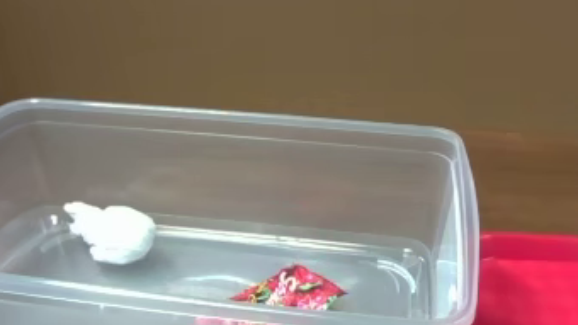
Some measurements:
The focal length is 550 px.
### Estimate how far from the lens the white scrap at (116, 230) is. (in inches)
15.0in from the camera.

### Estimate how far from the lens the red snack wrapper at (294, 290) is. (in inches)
13.8in from the camera.

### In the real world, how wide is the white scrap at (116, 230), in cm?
Around 4.0cm, I'd say.

